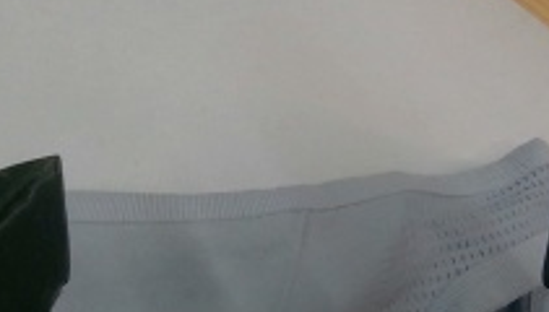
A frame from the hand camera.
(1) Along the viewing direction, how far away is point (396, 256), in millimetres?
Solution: 166 mm
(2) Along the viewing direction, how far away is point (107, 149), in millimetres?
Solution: 236 mm
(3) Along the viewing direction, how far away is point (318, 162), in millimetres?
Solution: 239 mm
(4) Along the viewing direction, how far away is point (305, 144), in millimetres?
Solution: 245 mm
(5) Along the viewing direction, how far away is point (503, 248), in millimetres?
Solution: 178 mm
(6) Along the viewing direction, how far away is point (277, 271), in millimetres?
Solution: 156 mm
